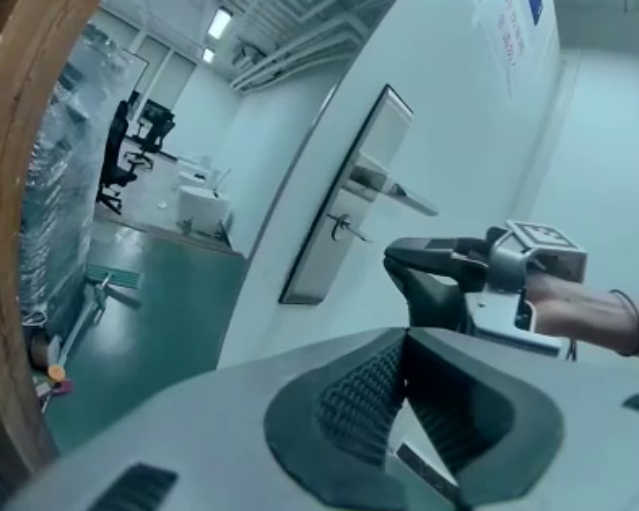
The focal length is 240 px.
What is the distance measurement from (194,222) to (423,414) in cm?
387.5

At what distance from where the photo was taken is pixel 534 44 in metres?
0.377

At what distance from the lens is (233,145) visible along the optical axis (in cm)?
493.0

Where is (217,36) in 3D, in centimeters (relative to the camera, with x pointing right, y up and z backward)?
(-179.8, 306.6, -288.0)

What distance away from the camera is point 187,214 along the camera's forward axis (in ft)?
11.135

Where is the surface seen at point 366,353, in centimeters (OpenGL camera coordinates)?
(1.6, -3.7, -9.0)

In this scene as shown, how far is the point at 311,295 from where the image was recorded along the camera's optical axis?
384mm

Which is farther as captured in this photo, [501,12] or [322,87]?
[322,87]

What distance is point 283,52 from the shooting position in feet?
9.427

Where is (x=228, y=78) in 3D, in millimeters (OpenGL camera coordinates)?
(-2107, 3431, -4381)

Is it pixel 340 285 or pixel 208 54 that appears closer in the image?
pixel 340 285

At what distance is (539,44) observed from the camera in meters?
0.390

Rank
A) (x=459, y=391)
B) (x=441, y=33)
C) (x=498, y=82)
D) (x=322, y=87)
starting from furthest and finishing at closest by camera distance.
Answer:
(x=322, y=87) → (x=498, y=82) → (x=441, y=33) → (x=459, y=391)

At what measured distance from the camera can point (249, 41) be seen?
10.448ft

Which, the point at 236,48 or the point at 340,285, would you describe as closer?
the point at 340,285

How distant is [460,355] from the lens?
7.6 centimetres

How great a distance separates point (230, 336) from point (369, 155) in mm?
310

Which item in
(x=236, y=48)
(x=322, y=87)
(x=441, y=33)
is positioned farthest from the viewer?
(x=236, y=48)

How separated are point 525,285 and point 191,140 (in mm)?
5827

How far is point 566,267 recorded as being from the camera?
0.147 m

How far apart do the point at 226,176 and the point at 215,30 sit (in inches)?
102.44

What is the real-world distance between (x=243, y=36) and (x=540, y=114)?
4368 millimetres

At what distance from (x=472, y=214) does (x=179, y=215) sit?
365.2 cm
